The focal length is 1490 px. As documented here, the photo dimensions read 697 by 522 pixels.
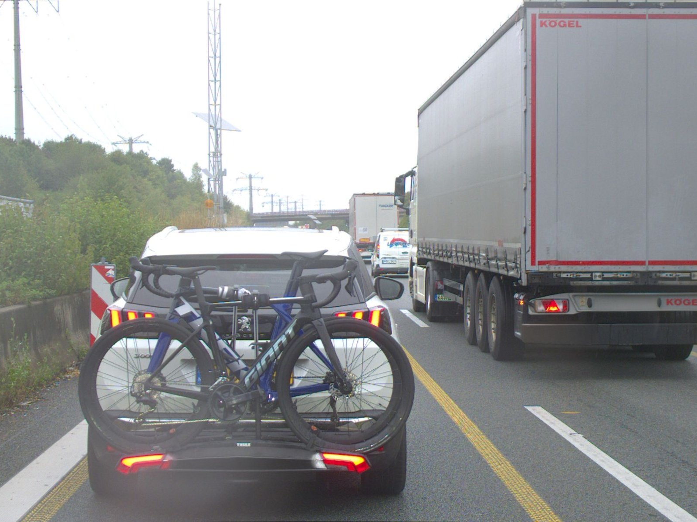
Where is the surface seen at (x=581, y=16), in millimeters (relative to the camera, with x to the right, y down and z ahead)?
(2358, -2461, 15123)

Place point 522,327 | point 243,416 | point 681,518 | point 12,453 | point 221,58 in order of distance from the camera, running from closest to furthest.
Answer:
point 243,416 < point 681,518 < point 12,453 < point 522,327 < point 221,58

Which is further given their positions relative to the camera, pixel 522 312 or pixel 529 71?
pixel 522 312

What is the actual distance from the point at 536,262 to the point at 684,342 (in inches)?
67.1

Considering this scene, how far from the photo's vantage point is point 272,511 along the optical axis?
7.14 metres

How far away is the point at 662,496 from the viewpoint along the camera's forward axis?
895 centimetres

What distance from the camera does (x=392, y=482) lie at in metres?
7.24

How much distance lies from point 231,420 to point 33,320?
798cm

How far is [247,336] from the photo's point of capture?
7706 millimetres

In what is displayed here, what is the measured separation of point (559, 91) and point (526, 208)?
1.34m

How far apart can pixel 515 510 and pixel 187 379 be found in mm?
2037

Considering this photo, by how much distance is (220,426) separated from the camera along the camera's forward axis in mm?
7169

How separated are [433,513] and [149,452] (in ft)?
5.97

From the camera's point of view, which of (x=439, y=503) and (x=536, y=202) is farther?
(x=536, y=202)

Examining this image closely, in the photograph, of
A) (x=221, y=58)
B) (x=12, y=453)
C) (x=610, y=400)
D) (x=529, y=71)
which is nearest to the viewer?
(x=12, y=453)

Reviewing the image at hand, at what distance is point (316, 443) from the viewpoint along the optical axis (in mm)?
7264

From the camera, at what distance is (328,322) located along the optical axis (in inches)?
286

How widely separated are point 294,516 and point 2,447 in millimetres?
4305

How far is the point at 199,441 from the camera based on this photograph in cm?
722

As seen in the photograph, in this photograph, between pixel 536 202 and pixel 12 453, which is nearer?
pixel 12 453

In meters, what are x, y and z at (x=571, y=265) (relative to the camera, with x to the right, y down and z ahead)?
(2.25, 0.05, 15.13)

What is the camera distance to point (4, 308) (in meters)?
13.3

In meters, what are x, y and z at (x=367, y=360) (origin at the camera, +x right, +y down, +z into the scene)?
(0.10, 0.53, 7.93)
